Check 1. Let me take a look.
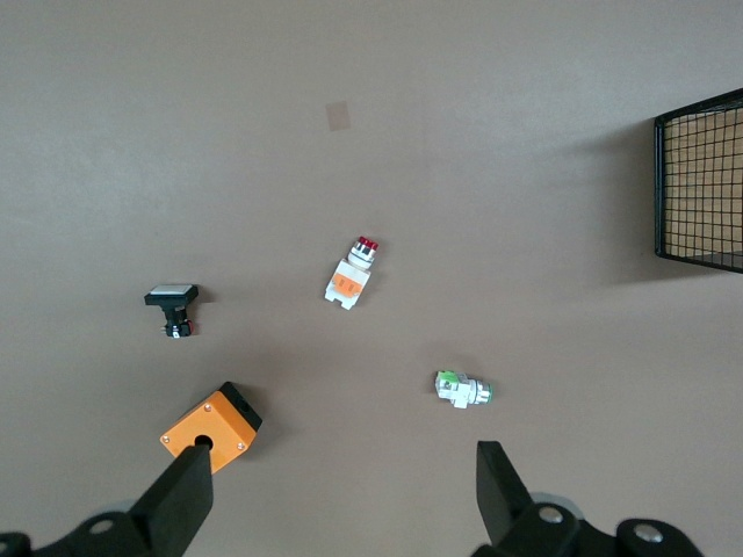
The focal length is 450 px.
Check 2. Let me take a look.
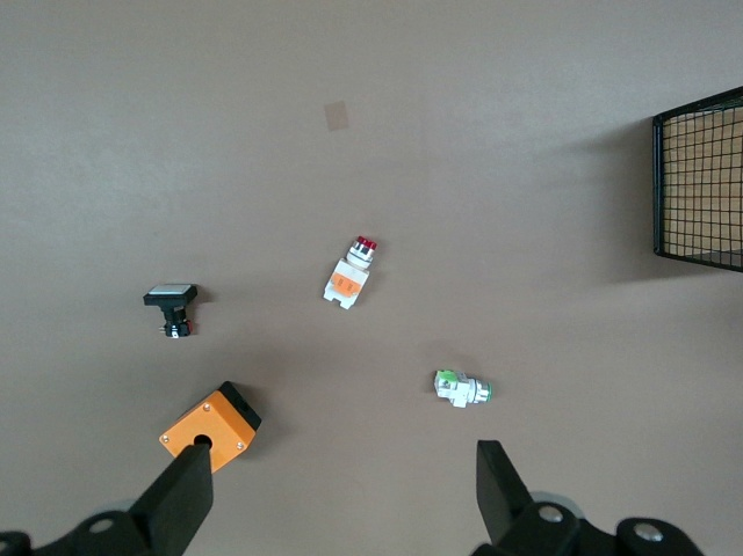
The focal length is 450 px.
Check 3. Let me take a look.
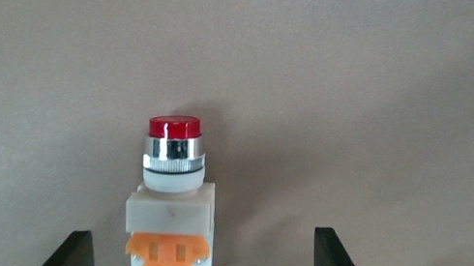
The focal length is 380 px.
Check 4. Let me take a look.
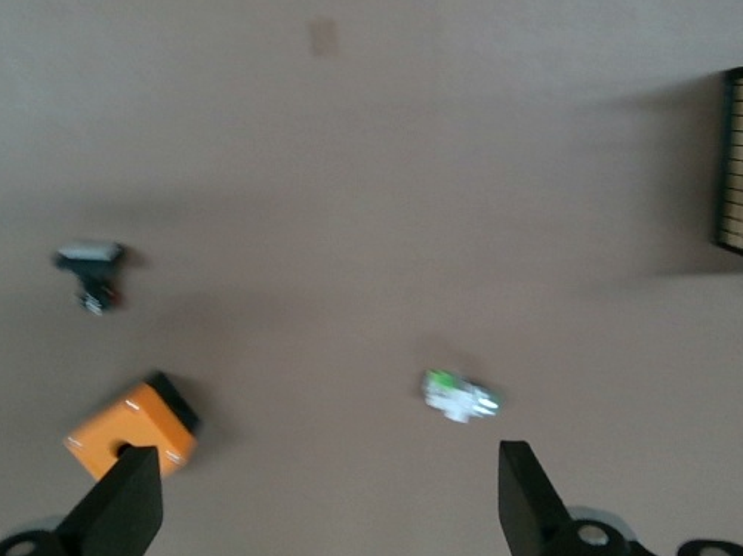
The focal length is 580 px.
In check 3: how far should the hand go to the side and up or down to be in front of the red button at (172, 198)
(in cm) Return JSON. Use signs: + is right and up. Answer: {"right_cm": -1.5, "up_cm": 1.7}
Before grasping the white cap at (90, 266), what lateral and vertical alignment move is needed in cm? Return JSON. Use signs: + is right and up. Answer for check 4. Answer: {"right_cm": -23.2, "up_cm": 1.0}
